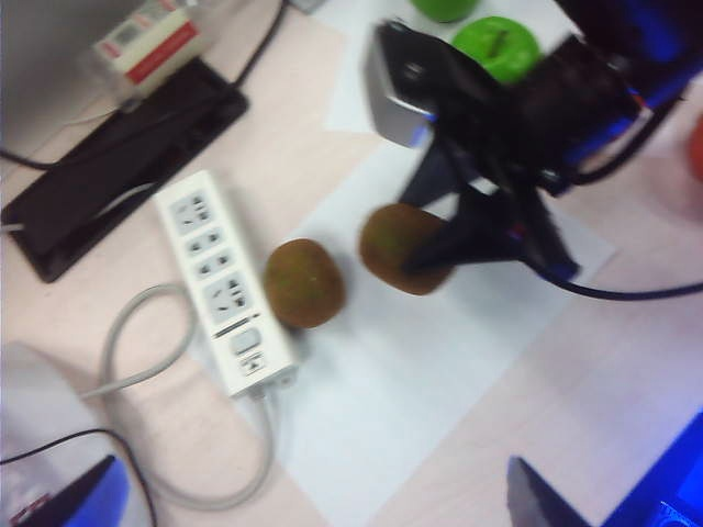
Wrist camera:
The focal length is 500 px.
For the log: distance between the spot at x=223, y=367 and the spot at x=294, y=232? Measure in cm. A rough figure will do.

13 centimeters

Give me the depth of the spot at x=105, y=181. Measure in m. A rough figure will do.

0.49 meters

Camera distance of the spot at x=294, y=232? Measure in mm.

445 millimeters

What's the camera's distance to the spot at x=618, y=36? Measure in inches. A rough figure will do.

9 inches

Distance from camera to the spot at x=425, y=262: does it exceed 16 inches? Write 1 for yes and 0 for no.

0

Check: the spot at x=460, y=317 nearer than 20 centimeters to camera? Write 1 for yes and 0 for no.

0

